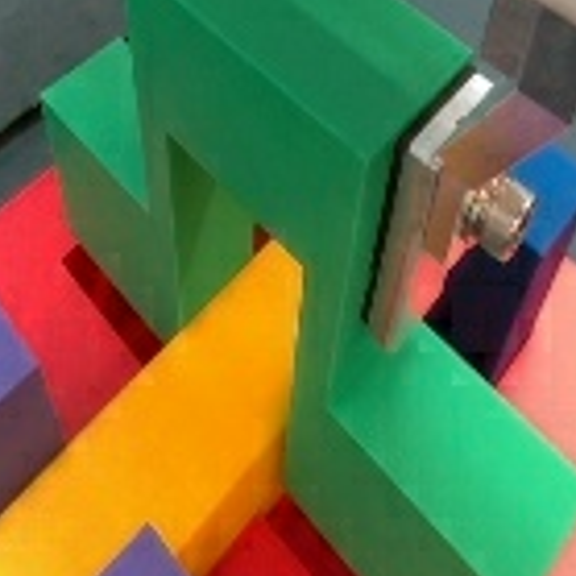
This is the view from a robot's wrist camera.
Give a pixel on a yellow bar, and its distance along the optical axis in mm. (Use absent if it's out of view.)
column 142, row 499, 159 mm
